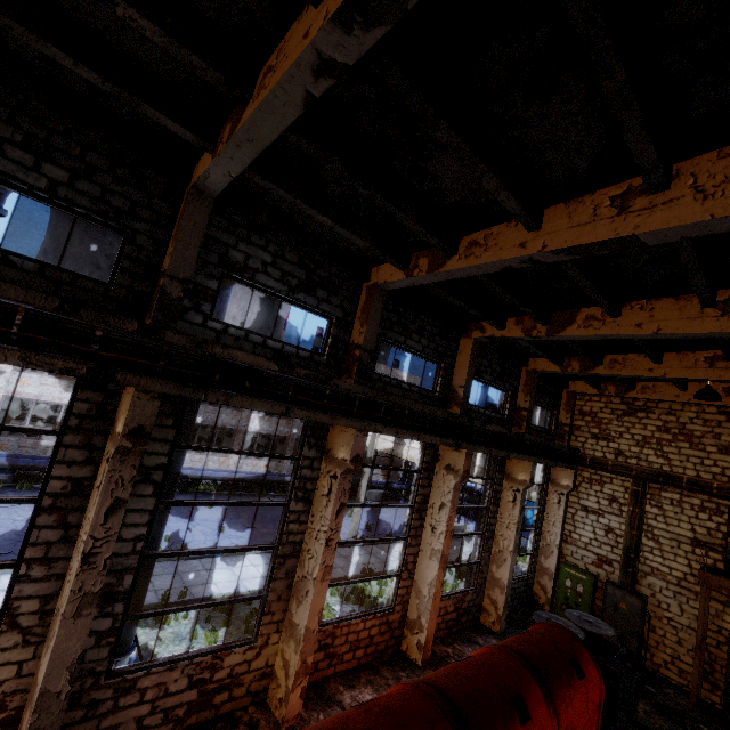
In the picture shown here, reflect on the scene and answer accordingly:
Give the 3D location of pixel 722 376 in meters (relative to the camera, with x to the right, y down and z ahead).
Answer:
(10.47, 0.35, 10.69)

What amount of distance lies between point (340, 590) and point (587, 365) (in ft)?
43.4

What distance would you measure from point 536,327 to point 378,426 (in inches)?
219

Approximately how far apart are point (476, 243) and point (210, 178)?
494 centimetres

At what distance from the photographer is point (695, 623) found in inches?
514

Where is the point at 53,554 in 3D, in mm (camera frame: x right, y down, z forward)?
(-4991, 3039, 5840)

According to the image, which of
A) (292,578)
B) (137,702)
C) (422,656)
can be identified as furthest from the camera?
(422,656)

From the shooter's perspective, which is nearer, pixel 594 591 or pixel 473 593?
pixel 473 593

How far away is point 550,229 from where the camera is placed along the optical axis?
6.06 m

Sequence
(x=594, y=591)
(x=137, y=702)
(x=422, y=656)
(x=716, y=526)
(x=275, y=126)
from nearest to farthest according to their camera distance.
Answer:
(x=275, y=126)
(x=137, y=702)
(x=422, y=656)
(x=716, y=526)
(x=594, y=591)

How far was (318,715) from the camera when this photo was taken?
8.27 meters

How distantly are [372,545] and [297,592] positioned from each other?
13.8 meters

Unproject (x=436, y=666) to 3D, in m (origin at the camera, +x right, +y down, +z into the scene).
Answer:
(2.10, 8.90, 10.77)

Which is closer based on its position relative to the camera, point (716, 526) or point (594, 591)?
point (716, 526)

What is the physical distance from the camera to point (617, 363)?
1277 centimetres

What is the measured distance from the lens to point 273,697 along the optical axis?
821 centimetres

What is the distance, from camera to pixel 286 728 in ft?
25.5

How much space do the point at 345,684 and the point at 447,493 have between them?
558cm

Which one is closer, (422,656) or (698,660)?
(422,656)

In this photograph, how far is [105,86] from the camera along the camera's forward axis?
15.9 ft

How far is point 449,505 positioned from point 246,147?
10436mm

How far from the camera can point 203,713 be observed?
7.46m

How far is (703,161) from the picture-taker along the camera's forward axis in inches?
185
